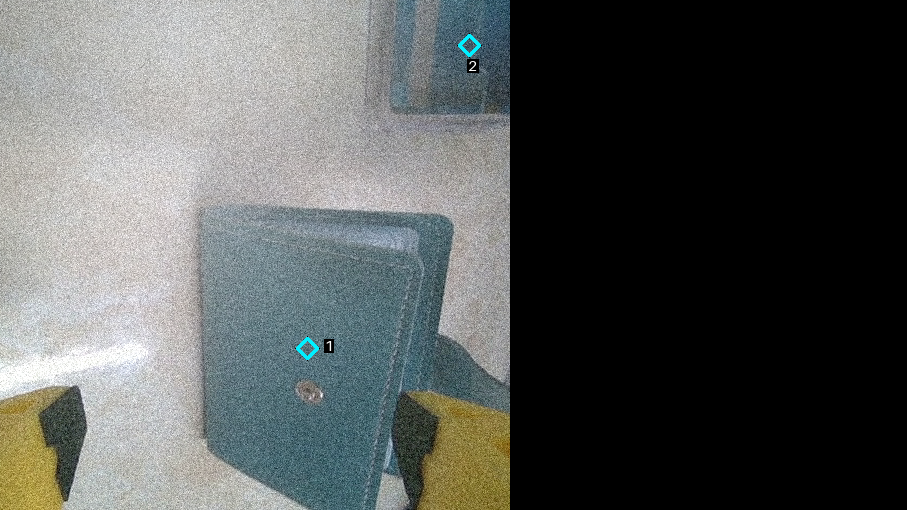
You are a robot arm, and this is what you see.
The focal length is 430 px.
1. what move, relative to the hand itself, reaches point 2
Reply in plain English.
It needs 0.095m right, 0.073m up and 0.125m forward.
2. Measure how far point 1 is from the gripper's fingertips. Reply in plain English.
approx 0.043m
